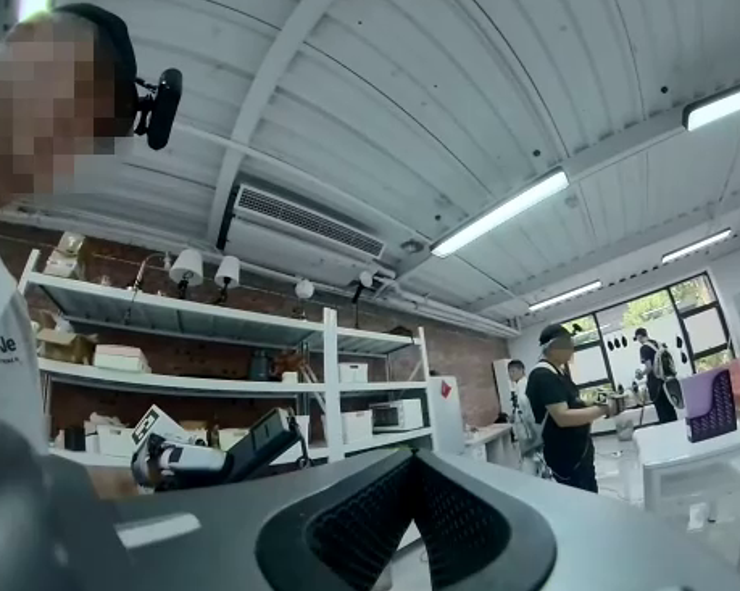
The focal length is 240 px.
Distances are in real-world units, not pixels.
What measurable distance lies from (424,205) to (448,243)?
0.452 m

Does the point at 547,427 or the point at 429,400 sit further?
the point at 429,400

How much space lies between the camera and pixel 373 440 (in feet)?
5.308

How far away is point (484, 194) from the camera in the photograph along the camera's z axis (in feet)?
6.531

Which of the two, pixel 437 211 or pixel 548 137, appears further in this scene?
pixel 437 211

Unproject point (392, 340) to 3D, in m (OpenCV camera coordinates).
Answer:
(0.198, 0.405, 2.171)

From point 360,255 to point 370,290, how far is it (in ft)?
1.754

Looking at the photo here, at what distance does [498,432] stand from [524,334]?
2.661m

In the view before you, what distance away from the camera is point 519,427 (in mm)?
1192

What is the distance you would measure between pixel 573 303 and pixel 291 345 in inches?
202.71

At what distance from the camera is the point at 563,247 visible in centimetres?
258.4

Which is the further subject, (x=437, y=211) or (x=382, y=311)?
(x=382, y=311)

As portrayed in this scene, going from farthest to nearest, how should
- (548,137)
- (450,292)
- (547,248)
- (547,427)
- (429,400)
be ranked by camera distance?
1. (450,292)
2. (547,248)
3. (429,400)
4. (548,137)
5. (547,427)

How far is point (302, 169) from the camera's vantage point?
5.354 ft

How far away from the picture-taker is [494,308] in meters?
4.110

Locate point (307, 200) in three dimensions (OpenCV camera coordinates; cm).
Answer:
(-54.3, -80.9, 207.8)

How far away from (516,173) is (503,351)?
414.7cm

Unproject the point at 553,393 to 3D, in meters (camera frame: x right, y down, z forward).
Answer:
(0.987, 0.518, 1.016)

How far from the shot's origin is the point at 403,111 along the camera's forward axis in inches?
55.52

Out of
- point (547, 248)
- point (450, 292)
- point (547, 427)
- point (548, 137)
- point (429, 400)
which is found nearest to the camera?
point (547, 427)

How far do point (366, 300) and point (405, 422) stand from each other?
1.515 m

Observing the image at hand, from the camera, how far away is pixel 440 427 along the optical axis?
6.761 ft

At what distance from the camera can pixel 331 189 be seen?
5.634 feet
